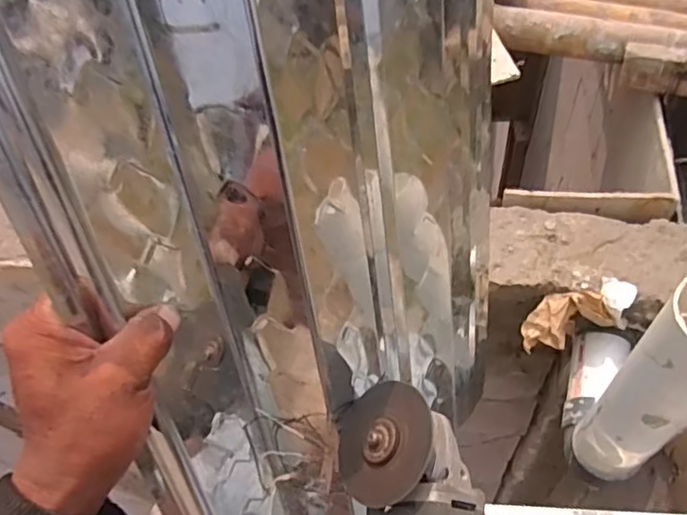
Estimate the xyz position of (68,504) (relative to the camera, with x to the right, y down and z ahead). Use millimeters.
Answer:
(-131, 120, 288)

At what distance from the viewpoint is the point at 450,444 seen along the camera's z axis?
39.5 cm

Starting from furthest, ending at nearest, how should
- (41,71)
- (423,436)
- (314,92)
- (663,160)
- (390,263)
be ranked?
(663,160), (390,263), (423,436), (314,92), (41,71)

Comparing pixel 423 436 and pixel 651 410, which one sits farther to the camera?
pixel 651 410

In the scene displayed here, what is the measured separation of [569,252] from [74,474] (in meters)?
0.637

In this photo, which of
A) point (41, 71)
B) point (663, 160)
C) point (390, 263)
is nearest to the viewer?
point (41, 71)

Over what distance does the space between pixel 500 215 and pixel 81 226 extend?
1.977 ft

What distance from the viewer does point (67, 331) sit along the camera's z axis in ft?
0.986

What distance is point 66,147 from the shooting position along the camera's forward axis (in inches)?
11.23

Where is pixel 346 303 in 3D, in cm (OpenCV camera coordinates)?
(0.3, 3.1, 39.3)

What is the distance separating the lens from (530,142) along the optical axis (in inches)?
90.00

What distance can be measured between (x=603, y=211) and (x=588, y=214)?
0.120 ft

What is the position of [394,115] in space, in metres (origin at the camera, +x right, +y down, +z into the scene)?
(0.033, -0.087, 0.369)

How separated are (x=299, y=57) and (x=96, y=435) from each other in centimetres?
20.7

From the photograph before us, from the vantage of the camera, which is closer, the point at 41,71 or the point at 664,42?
the point at 41,71

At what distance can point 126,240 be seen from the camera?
1.040 ft

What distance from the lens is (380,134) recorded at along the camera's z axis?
367 millimetres

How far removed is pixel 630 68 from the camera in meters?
0.853

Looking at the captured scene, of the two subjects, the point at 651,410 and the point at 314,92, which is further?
the point at 651,410

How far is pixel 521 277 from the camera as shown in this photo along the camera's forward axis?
733mm

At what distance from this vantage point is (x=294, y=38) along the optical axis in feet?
0.982

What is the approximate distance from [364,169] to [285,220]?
0.065 meters

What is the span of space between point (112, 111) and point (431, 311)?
26.0cm
